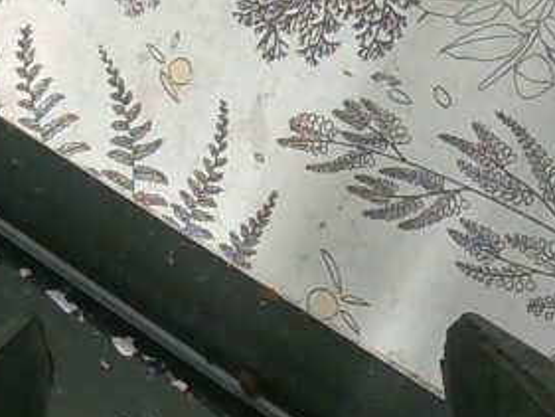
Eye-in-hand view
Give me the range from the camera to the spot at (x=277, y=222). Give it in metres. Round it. It's about 0.22 m away.
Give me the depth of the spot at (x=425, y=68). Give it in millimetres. I'd say 202 mm.
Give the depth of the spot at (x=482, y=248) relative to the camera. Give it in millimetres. It's about 196 mm away.
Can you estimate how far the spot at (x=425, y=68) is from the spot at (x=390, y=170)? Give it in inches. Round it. My estimate is 1 in.
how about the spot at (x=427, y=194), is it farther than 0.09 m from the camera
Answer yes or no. yes
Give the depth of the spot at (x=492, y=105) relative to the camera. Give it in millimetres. It's about 195 mm away.
